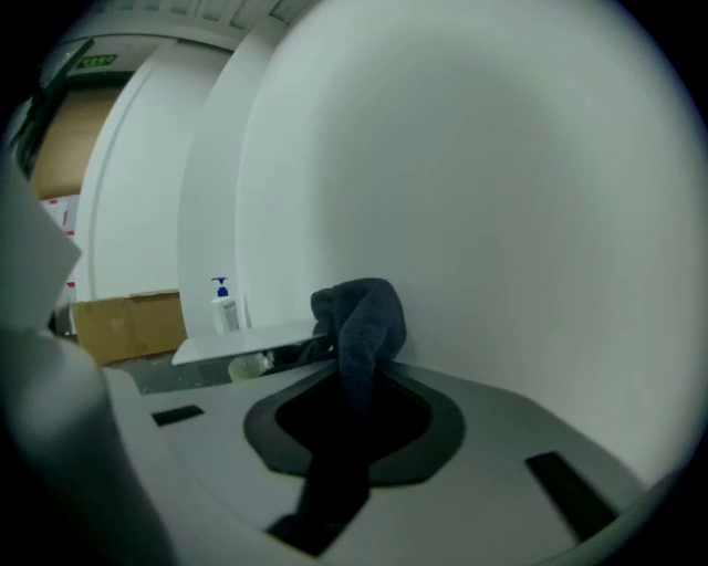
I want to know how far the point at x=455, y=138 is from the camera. ~7.7cm.
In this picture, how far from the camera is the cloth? ~8.2cm.
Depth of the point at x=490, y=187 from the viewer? ~7.1cm.
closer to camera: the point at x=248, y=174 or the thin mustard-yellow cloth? I can't find the thin mustard-yellow cloth in this picture.
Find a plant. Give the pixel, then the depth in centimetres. I can't answer that: there isn't a plant in the photo.
